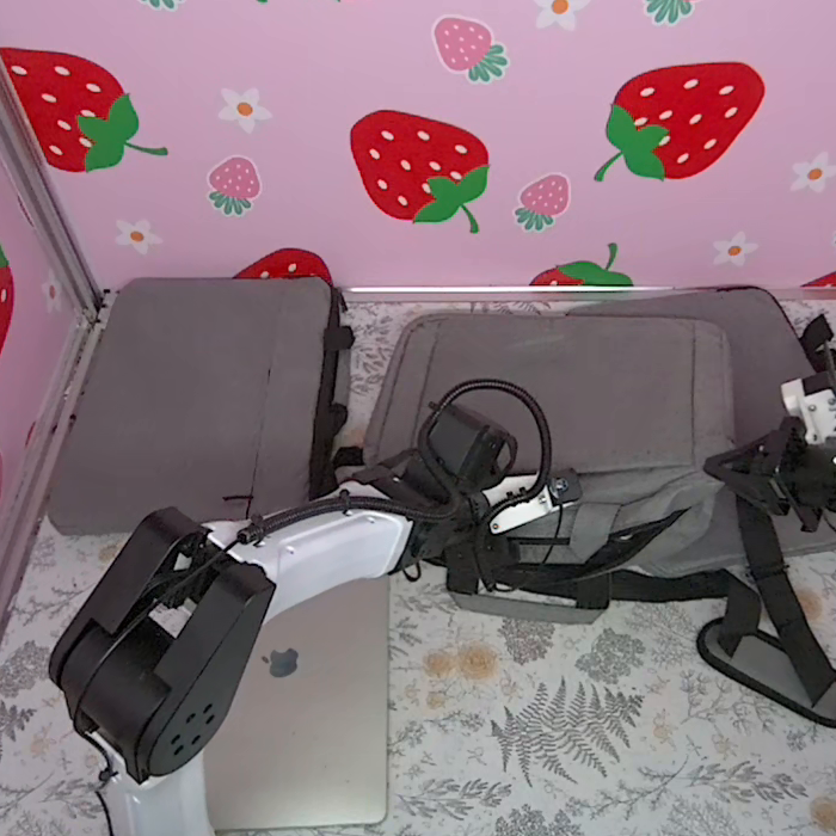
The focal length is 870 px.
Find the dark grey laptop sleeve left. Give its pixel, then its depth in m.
(182, 368), 1.201 m
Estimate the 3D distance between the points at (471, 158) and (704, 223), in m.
0.336
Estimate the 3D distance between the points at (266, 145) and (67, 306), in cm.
40.1
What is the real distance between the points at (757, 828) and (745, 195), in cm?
75.1
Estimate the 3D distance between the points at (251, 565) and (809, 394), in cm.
57.5
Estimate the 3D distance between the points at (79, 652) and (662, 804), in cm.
57.1
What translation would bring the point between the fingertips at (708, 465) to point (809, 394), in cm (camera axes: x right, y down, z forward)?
8.9, -7.1, -3.0
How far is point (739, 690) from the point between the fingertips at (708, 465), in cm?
23.2
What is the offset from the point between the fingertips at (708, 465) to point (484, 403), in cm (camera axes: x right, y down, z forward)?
-22.8, -6.5, -9.0
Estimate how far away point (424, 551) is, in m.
0.701
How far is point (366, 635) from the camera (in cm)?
91.6
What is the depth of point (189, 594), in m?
0.542
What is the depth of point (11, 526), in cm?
106.1
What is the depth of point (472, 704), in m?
0.880
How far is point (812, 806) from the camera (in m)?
0.819
